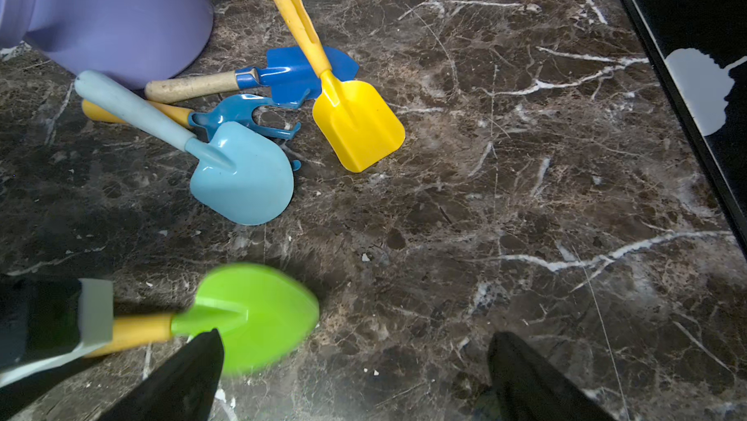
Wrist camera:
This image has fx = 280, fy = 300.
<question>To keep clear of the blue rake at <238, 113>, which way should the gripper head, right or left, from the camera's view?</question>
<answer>right</answer>
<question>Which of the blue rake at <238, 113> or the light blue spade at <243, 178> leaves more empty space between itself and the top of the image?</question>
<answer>the light blue spade</answer>
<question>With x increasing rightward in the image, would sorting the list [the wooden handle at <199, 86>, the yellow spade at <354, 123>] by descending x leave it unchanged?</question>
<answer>no</answer>
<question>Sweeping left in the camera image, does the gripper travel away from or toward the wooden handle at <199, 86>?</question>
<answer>toward</answer>
